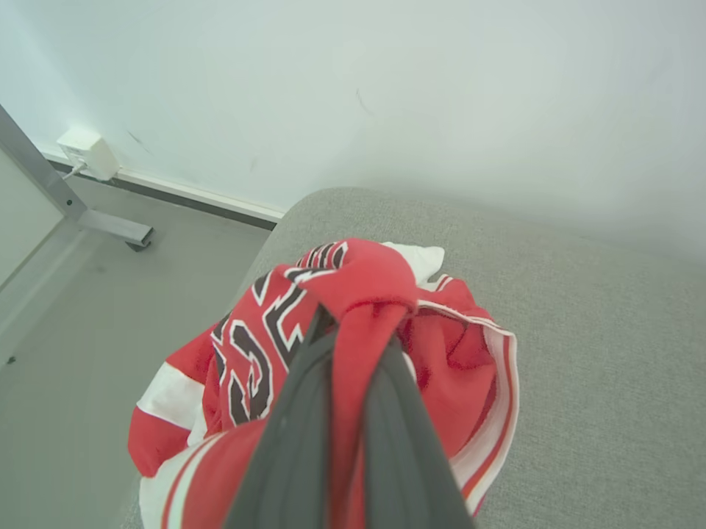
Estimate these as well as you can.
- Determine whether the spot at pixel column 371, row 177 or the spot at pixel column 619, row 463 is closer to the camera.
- The spot at pixel column 619, row 463.
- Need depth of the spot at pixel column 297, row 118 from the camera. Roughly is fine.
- 502 mm.
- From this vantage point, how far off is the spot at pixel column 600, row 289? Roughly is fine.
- 363 mm.
